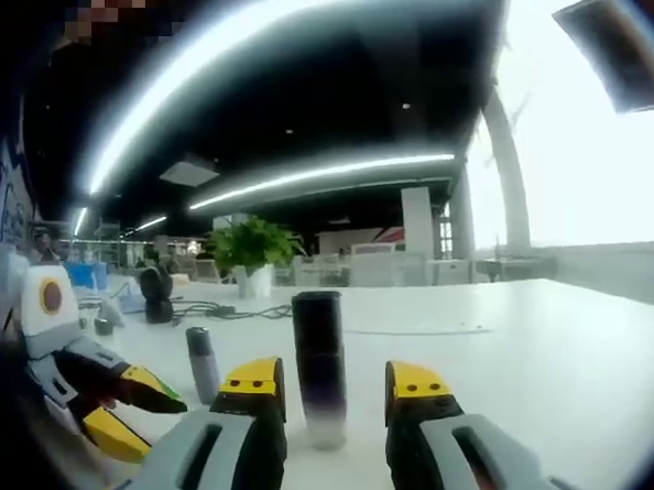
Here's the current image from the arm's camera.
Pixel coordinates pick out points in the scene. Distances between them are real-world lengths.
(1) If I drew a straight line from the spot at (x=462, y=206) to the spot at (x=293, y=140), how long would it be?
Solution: 3.33 meters
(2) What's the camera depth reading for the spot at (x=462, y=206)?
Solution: 3.95 meters
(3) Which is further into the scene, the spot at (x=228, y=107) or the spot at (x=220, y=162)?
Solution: the spot at (x=220, y=162)
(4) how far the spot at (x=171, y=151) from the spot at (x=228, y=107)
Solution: 1.40 meters
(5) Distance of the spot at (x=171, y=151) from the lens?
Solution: 2.84 meters
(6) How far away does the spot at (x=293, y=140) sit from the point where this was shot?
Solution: 3.21 meters
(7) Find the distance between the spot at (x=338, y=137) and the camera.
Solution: 3.19 meters
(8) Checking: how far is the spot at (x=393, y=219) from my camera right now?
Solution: 5.02 meters
